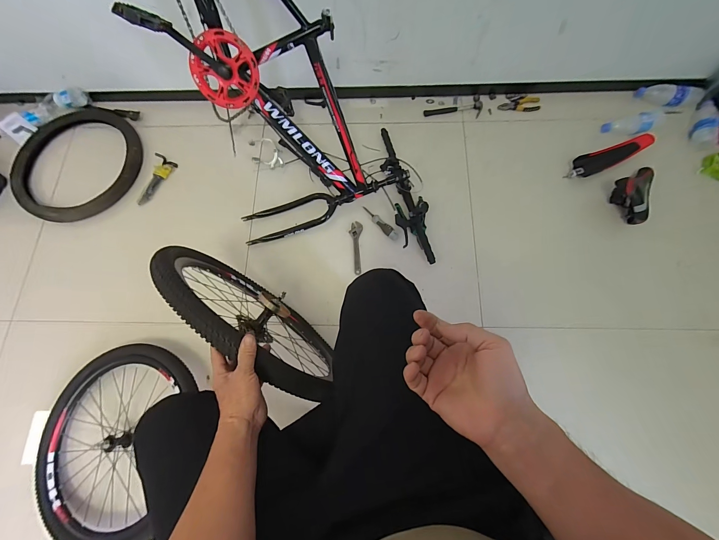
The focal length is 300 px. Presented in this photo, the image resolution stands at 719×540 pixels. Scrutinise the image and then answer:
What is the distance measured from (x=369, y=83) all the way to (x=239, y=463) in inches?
46.79

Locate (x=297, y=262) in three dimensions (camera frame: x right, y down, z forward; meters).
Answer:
(-0.210, -0.026, 1.034)

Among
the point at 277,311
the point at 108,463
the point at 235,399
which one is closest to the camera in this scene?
the point at 235,399

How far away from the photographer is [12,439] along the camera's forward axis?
0.977 m

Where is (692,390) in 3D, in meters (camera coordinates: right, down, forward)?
(1.129, 0.407, 1.030)

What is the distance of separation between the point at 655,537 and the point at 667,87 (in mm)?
1366

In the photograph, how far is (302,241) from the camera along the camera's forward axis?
104.2 centimetres

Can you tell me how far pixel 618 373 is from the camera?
1.231 meters

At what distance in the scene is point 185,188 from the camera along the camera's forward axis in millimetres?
1135

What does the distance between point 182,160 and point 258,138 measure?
0.302 m

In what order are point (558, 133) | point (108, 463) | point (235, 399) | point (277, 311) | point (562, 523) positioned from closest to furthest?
point (562, 523) < point (235, 399) < point (277, 311) < point (108, 463) < point (558, 133)

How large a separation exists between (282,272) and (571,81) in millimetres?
1238

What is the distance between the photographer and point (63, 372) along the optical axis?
3.379 feet

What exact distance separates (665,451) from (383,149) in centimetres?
145.6

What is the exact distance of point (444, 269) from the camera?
39.35 inches

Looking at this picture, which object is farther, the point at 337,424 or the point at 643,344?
the point at 643,344

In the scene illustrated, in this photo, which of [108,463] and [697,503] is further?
[697,503]

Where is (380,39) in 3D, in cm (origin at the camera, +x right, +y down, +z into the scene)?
(6.6, -73.9, 97.6)

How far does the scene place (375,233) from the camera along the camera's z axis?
3.431 feet

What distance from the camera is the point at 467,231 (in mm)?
1035

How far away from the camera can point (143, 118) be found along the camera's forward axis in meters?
1.193

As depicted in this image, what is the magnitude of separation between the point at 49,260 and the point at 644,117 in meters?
2.084

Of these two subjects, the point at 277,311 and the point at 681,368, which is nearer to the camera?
the point at 277,311
